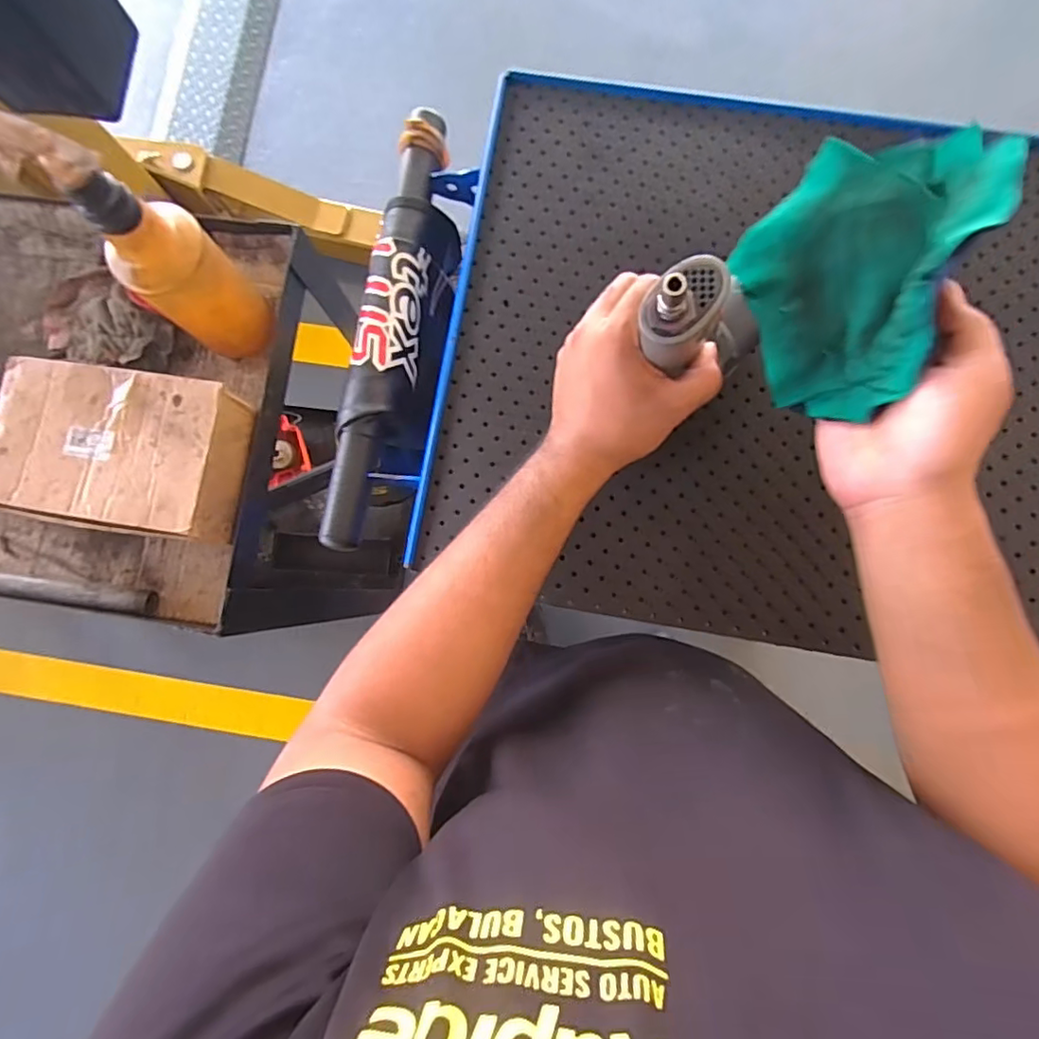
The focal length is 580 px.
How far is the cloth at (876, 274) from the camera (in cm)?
31.9
